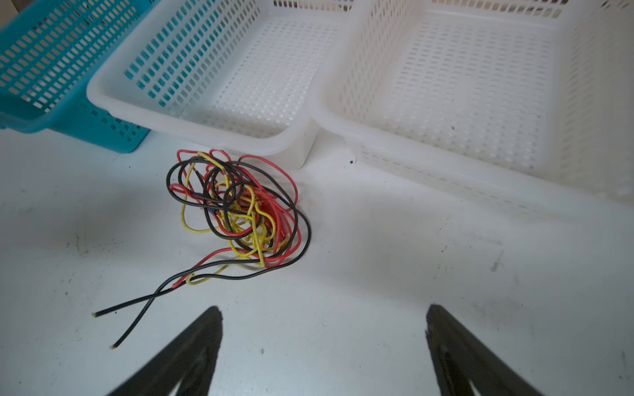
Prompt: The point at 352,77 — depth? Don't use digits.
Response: Twenty-one centimetres.

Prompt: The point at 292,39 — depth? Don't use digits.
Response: Thirty-eight centimetres.

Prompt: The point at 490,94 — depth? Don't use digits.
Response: Twenty-eight centimetres.

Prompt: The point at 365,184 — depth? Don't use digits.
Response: Twenty-six centimetres.

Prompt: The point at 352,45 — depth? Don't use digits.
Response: Twenty centimetres.

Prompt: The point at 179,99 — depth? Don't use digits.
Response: Thirty-one centimetres.

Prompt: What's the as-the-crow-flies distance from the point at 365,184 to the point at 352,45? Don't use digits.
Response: Thirteen centimetres.

